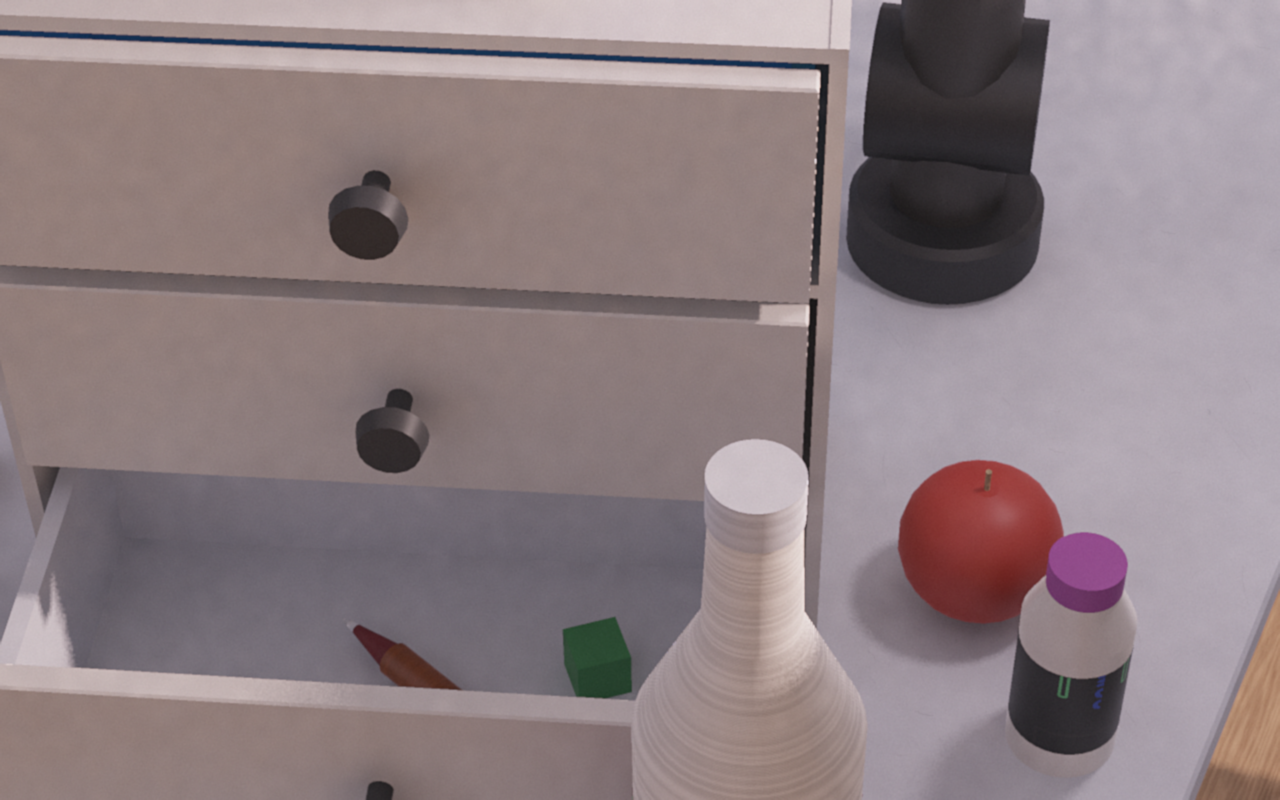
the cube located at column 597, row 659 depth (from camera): 105.4 cm
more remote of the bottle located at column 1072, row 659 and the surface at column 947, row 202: The surface at column 947, row 202
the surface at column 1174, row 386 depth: 120.9 cm
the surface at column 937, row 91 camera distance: 117.9 cm
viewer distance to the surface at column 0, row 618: 111.5 cm
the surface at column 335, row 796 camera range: 98.5 cm
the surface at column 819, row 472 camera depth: 100.4 cm
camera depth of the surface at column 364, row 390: 97.7 cm
